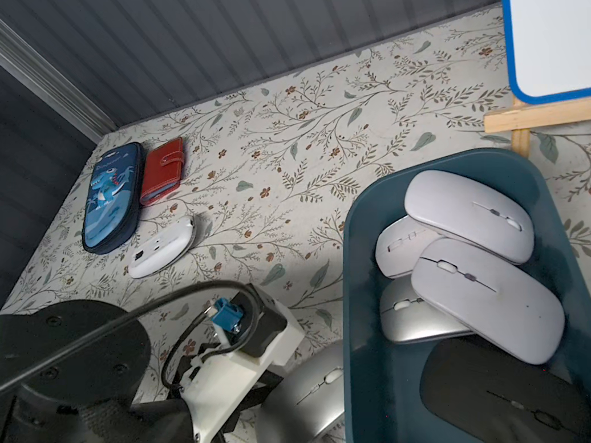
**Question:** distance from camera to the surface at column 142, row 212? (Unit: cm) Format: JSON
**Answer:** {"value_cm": 66.4}

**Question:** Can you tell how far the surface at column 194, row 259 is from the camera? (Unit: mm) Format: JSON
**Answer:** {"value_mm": 536}

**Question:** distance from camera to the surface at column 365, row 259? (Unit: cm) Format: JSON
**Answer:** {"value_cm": 35.3}

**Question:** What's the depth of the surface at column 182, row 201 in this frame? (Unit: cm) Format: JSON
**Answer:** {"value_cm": 62.3}

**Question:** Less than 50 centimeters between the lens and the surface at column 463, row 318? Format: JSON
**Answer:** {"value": true}

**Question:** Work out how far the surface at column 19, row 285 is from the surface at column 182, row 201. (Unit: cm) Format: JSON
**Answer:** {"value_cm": 35.8}

